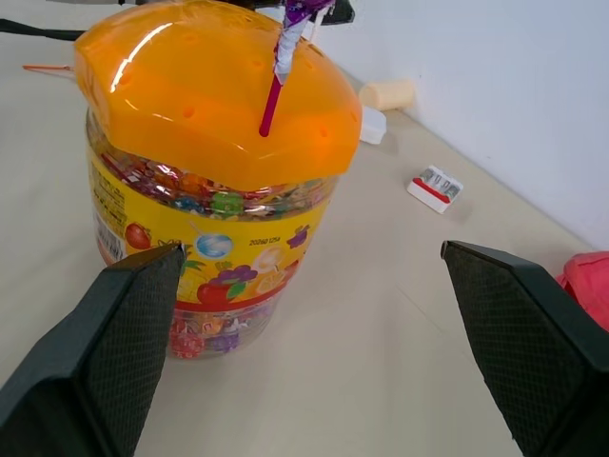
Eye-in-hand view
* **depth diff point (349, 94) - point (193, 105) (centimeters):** 4.5
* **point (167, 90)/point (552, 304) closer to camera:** point (552, 304)
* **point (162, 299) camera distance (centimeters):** 8.5
